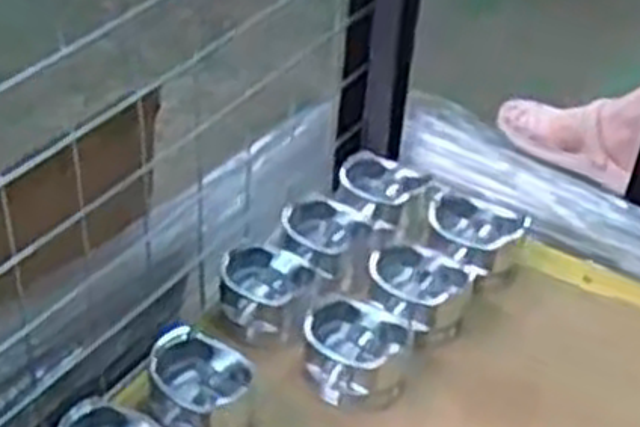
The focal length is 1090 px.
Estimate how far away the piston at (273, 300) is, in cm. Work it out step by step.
Opposite edges: (262, 245), (262, 344)
Actual size ≈ 7.8 cm
Size in the image = 344 − 245 = 99 px
Depth = focal length × actual size / size in the image = 1090 × 7.8 / 99 = 85.9 cm
